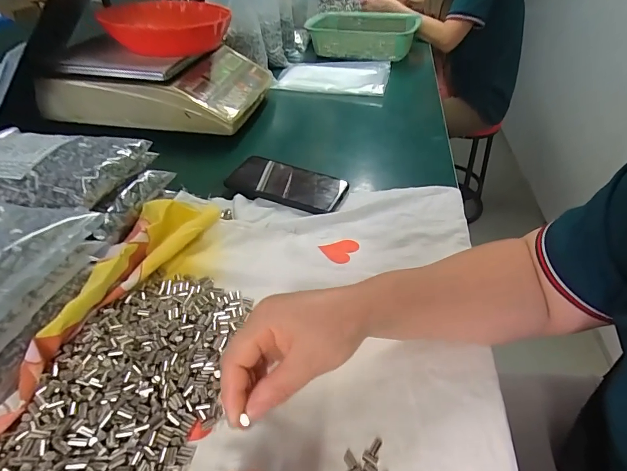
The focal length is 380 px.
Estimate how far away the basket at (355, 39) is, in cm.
106.4
